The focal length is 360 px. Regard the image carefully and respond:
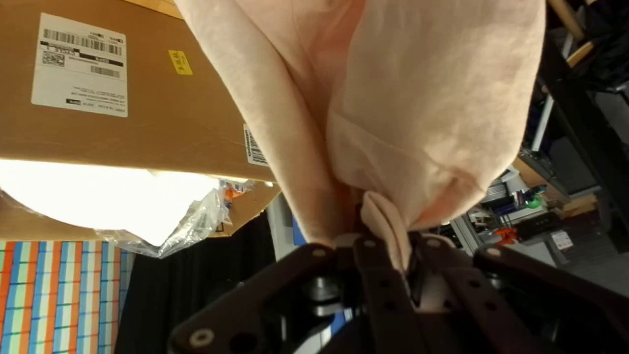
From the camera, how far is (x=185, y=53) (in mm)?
595

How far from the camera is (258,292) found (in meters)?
0.100

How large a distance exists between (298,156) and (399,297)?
0.089 m

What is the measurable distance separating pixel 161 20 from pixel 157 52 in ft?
0.267

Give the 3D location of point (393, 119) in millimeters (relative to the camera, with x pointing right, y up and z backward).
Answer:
(32, 24, -146)

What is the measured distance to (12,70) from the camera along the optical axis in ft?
1.399

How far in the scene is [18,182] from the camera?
1.653 ft

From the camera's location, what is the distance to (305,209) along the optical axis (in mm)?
164

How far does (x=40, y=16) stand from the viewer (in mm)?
480

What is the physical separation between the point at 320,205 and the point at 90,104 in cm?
42.8

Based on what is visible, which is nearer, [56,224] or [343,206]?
[343,206]

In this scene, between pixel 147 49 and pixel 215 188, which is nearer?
pixel 147 49

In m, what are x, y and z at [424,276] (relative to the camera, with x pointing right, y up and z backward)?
(0.036, -0.032, -0.120)

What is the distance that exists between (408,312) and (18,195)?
2.073 ft

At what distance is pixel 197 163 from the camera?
1.676ft

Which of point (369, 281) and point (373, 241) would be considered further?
point (373, 241)

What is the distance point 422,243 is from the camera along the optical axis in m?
0.129
